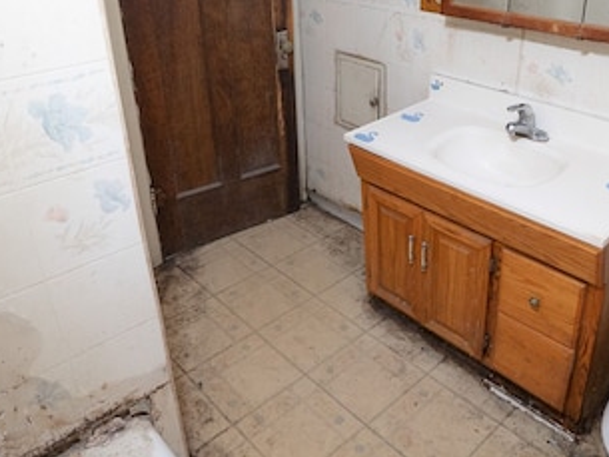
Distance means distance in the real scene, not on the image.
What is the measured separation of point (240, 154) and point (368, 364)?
1151 mm

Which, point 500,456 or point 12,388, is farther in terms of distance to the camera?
point 500,456

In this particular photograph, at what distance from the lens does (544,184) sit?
1540 millimetres

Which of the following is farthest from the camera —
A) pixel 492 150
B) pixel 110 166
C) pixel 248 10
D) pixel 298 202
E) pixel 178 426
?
pixel 298 202

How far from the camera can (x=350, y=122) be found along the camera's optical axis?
8.30 feet

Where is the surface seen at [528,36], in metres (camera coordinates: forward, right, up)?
(1.68, 0.73, 0.63)

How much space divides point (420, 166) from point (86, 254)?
965 millimetres

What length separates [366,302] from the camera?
2336 mm

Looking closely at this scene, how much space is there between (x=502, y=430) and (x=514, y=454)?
84mm

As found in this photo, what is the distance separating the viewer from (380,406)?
191 cm

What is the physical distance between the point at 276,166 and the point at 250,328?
874mm

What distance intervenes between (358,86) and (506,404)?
1.38 m

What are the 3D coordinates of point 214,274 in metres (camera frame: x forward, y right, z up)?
(2.58, -0.39, -0.19)

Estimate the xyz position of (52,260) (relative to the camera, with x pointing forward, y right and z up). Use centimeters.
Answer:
(116, -48, -5)

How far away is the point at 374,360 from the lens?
6.82ft

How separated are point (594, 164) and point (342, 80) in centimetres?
122

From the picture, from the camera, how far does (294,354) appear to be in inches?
84.2

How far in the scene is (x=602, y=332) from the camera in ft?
4.95

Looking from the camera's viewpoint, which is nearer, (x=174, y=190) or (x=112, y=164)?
(x=112, y=164)

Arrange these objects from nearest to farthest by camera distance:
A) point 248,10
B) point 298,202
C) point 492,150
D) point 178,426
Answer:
point 178,426
point 492,150
point 248,10
point 298,202

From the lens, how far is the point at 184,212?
262 centimetres

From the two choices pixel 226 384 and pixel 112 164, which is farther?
pixel 226 384

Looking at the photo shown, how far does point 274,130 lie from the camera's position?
8.86ft
